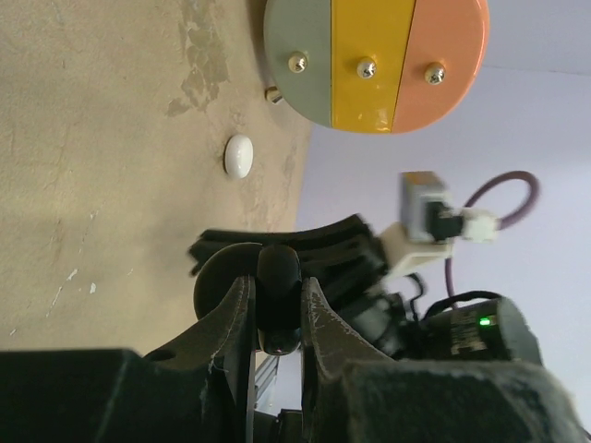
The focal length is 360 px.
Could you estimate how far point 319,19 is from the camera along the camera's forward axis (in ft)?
1.197

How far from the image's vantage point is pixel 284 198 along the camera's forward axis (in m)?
0.704

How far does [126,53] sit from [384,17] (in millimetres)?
247

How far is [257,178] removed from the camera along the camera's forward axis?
0.521 metres

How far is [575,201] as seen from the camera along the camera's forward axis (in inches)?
30.45

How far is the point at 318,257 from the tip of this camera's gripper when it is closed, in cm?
8.4

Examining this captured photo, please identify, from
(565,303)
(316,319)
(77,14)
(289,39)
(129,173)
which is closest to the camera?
(316,319)

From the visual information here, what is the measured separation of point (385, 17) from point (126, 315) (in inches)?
13.99

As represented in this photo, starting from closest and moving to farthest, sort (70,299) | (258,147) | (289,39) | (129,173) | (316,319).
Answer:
1. (316,319)
2. (70,299)
3. (129,173)
4. (289,39)
5. (258,147)

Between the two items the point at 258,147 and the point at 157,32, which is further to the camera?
the point at 258,147

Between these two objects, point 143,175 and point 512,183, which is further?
point 512,183

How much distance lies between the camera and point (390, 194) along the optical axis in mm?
835

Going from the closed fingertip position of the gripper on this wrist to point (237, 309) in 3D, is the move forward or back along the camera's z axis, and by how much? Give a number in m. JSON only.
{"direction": "back", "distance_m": 0.045}

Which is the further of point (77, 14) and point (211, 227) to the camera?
point (211, 227)

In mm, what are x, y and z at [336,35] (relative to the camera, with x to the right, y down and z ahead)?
(38, -199, 375)

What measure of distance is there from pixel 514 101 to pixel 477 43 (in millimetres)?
554

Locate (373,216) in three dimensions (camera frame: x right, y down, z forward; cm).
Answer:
(17.1, -1.9, 83.8)

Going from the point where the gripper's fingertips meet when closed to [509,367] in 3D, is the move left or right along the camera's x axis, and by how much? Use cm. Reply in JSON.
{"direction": "right", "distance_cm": 2.9}

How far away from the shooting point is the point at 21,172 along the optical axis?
0.560ft

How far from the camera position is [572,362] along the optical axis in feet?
2.492

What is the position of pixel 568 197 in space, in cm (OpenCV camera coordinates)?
(58.6, -5.9, 77.6)

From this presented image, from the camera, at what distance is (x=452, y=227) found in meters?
0.217

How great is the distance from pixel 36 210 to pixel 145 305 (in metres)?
0.134

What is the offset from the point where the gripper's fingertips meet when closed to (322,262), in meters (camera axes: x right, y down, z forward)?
(0.022, -0.001, 0.077)

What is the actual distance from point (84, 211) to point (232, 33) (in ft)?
0.810

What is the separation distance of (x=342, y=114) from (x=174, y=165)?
0.823 ft

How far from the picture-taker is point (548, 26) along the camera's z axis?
0.644 meters
